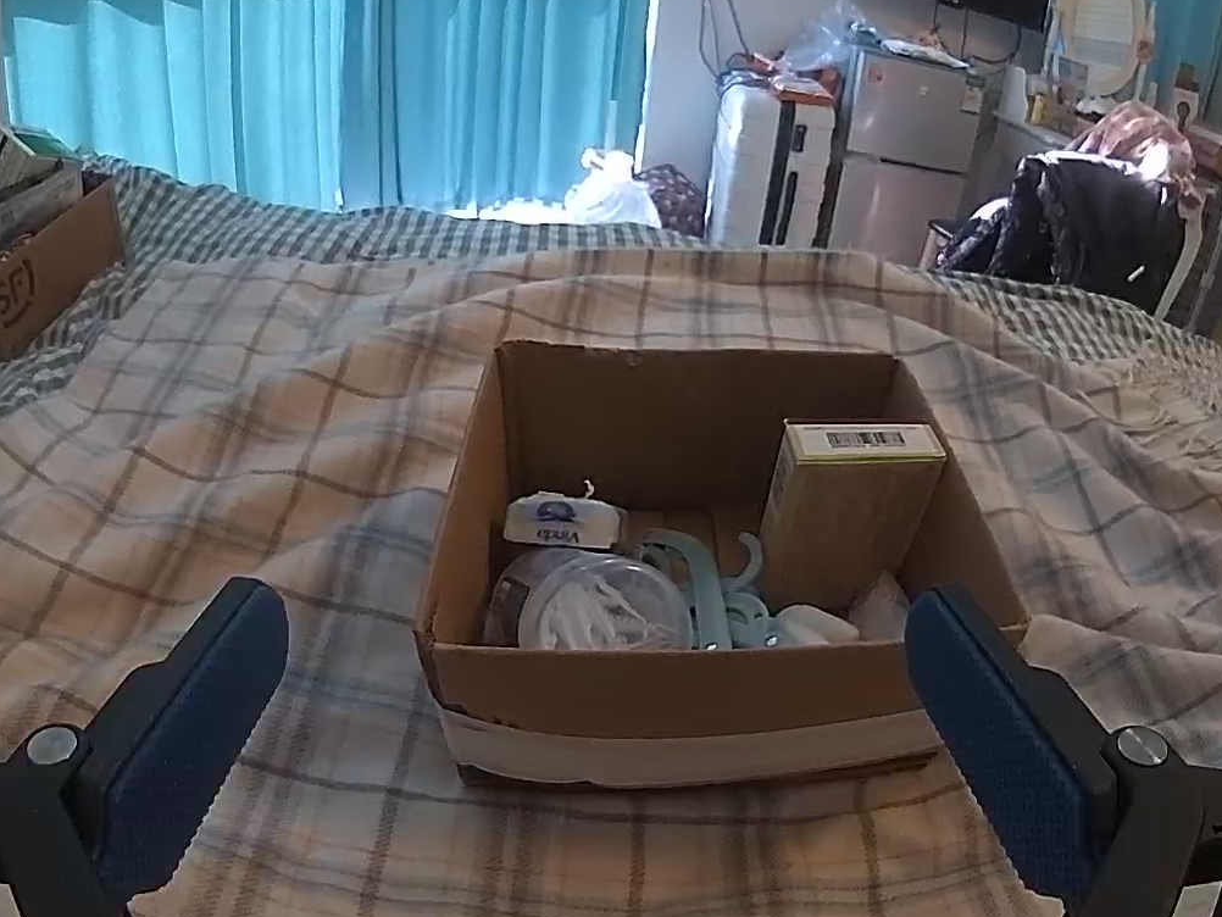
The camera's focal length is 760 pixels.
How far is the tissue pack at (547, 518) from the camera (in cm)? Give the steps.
True span ~ 5.4 cm
Opposite edges: (506, 515), (620, 526)
Span in the image = sqrt((620 - 506)**2 + (526 - 515)**2) = 115 px
Depth = focal length * true span / span in the image = 760 * 5.4 / 115 = 35.7 cm
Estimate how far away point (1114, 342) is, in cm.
68.6
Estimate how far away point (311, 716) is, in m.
0.296
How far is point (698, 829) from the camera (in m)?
0.277
